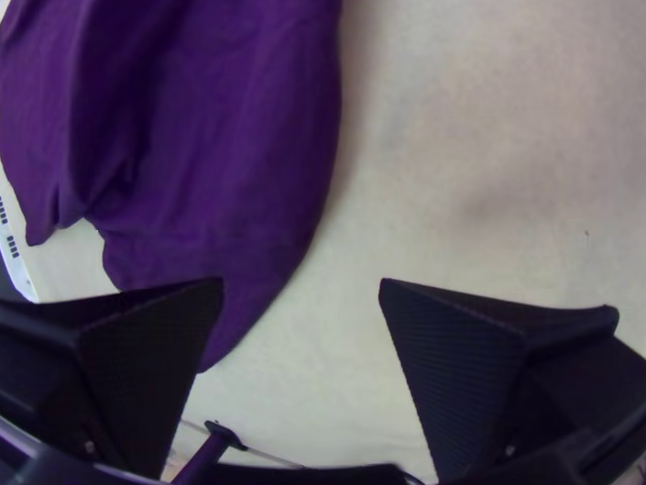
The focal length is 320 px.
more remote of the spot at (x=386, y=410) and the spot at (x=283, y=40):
the spot at (x=386, y=410)
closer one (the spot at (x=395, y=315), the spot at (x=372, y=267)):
the spot at (x=395, y=315)
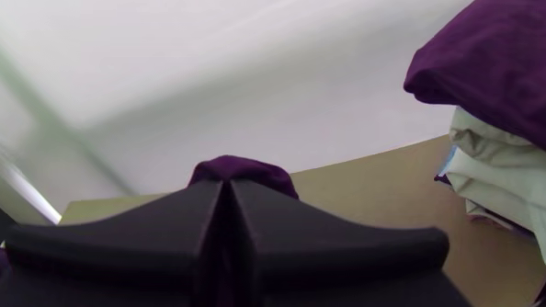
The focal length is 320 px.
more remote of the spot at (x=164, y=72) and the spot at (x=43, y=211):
the spot at (x=43, y=211)
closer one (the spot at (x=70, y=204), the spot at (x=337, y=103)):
the spot at (x=337, y=103)
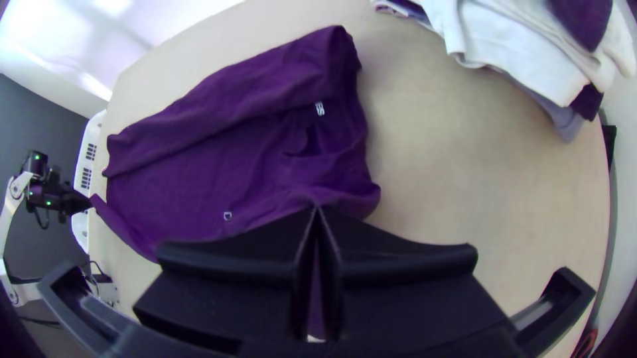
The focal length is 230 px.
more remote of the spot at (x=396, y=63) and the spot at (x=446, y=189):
the spot at (x=396, y=63)
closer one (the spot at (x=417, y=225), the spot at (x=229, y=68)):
the spot at (x=417, y=225)
